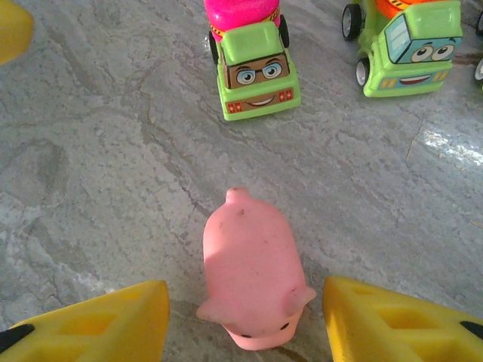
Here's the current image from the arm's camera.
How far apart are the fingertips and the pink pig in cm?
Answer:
1.3 centimeters.
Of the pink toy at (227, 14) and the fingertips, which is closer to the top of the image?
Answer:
The pink toy at (227, 14).
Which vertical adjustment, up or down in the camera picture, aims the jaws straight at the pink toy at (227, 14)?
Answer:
Up.
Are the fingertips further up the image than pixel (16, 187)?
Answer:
No.
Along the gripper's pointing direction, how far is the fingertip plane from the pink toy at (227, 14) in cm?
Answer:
3.9 centimeters.
